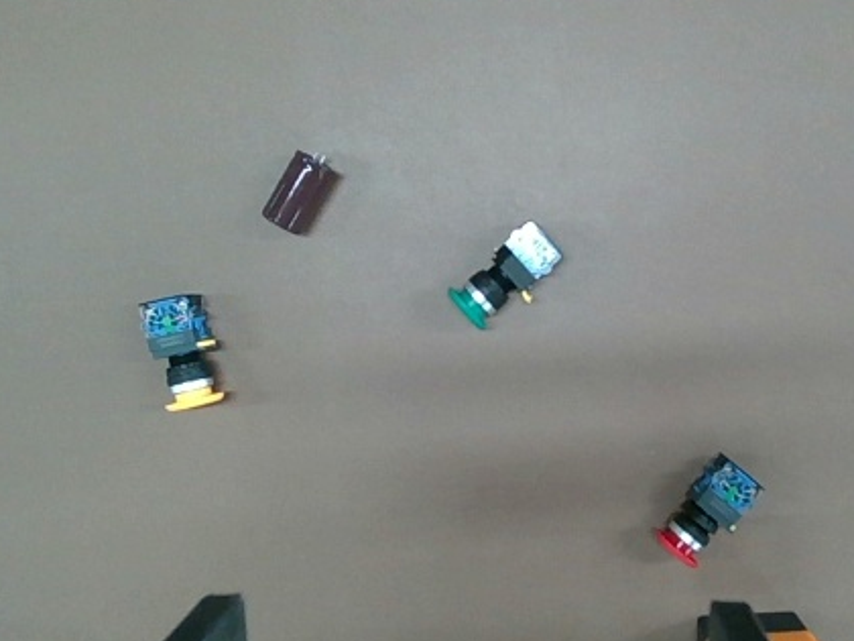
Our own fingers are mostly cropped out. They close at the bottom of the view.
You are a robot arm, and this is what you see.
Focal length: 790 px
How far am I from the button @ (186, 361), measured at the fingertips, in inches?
Something like 17.5 in.
